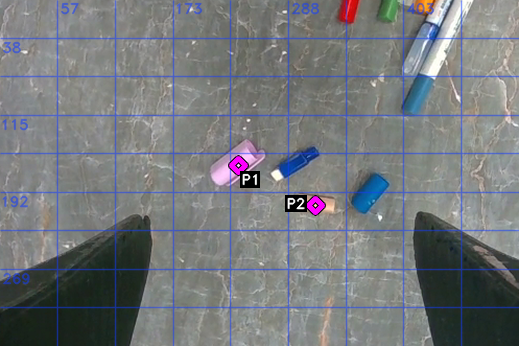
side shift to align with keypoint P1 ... left 34mm
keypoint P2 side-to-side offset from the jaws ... right 27mm
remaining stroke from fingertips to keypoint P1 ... 145mm
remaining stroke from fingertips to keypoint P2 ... 124mm
